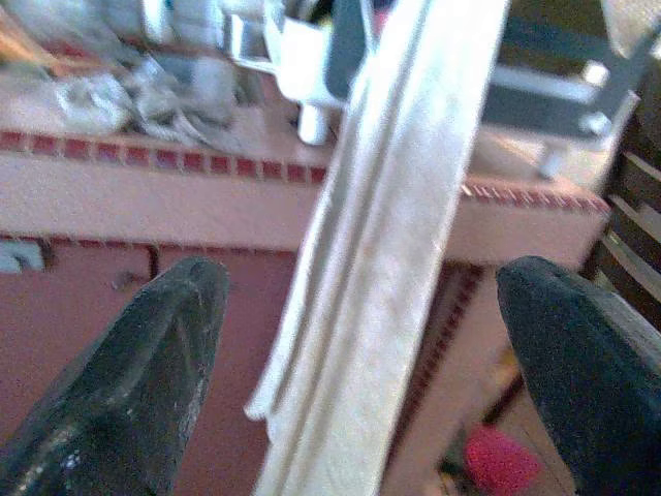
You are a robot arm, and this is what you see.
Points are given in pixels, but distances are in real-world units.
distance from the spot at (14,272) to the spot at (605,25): 53.6 cm
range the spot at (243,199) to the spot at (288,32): 14.2 cm
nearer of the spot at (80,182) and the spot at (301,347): the spot at (80,182)
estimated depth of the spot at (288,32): 33.8 cm
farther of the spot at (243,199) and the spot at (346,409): the spot at (346,409)
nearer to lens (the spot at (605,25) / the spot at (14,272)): the spot at (605,25)
